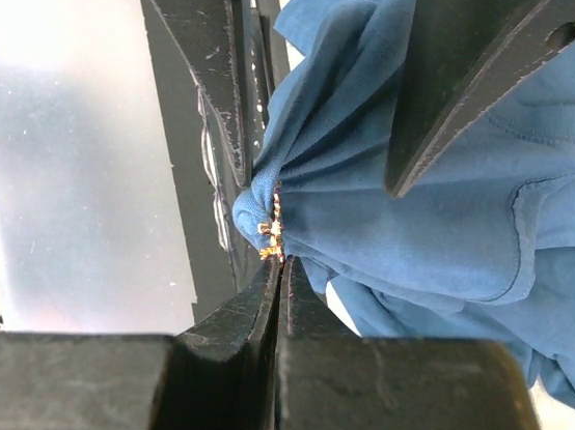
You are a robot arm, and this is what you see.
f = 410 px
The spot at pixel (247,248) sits 398 mm from the camera.
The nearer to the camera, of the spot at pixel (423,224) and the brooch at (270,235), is the brooch at (270,235).
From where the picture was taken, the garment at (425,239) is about 171 mm away.
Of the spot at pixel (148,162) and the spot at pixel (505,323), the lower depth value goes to the spot at pixel (505,323).
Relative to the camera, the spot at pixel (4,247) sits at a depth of 593 mm.
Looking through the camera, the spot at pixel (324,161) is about 152 mm away.
